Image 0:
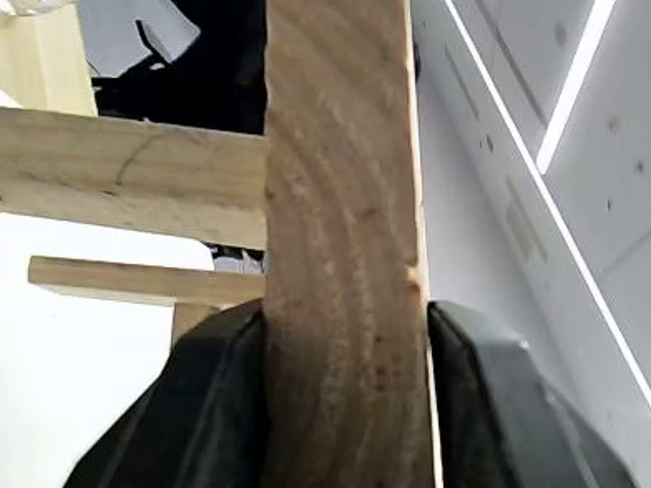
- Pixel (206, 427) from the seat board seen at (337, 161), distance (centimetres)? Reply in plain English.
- They're about 5.6 centimetres apart.
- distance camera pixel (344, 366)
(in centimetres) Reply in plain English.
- It's roughly 8.4 centimetres from the lens.
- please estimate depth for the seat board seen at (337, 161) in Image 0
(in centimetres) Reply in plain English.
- Its depth is about 9.8 centimetres.
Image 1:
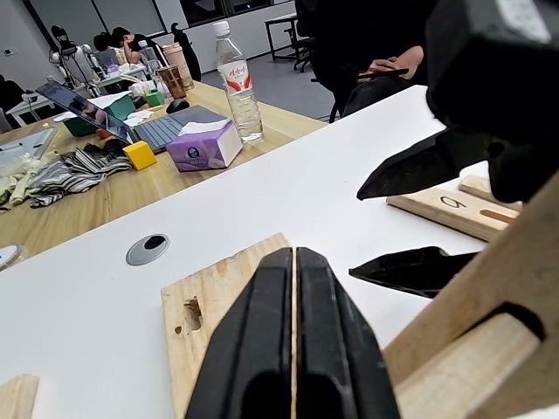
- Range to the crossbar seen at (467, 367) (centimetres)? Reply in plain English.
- That's 6.7 centimetres.
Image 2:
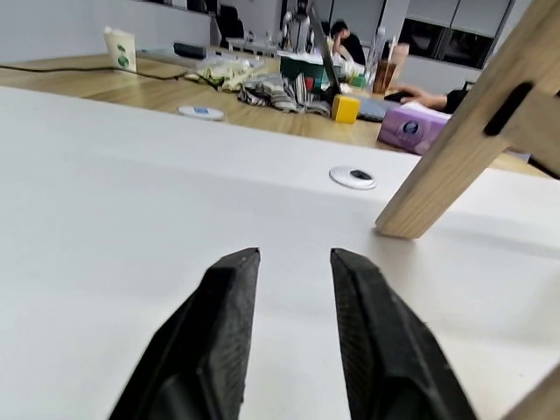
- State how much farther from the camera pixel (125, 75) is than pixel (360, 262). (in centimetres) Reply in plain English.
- Looks like 54.5 centimetres.
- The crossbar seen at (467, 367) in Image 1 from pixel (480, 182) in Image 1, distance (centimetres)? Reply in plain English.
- Around 26.8 centimetres.
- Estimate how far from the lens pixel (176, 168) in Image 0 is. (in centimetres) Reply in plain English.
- Roughly 10.9 centimetres.
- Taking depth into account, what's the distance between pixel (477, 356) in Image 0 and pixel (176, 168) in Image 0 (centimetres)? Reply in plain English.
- Straight line: 7.4 centimetres.
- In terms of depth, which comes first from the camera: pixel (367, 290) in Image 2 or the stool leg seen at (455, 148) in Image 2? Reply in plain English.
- I'd say pixel (367, 290) in Image 2.
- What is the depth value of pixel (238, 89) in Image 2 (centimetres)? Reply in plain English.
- Roughly 67.1 centimetres from the viewpoint.
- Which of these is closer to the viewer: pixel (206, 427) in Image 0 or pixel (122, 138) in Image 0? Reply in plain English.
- I'd say pixel (206, 427) in Image 0.
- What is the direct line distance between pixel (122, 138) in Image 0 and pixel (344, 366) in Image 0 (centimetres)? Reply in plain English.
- My estimate is 7.1 centimetres.
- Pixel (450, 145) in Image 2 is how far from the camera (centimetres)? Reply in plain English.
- It's 16.4 centimetres away.
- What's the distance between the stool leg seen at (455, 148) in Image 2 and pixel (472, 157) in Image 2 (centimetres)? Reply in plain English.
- My estimate is 1.4 centimetres.
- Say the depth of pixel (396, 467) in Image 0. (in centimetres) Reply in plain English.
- Approximately 7.7 centimetres.
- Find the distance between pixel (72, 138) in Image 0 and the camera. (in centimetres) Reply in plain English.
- I'd estimate 11.3 centimetres.
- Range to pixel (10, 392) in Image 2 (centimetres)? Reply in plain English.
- Roughly 9.8 centimetres.
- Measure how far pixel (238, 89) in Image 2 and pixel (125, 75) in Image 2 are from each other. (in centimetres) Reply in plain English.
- They're about 26.1 centimetres apart.
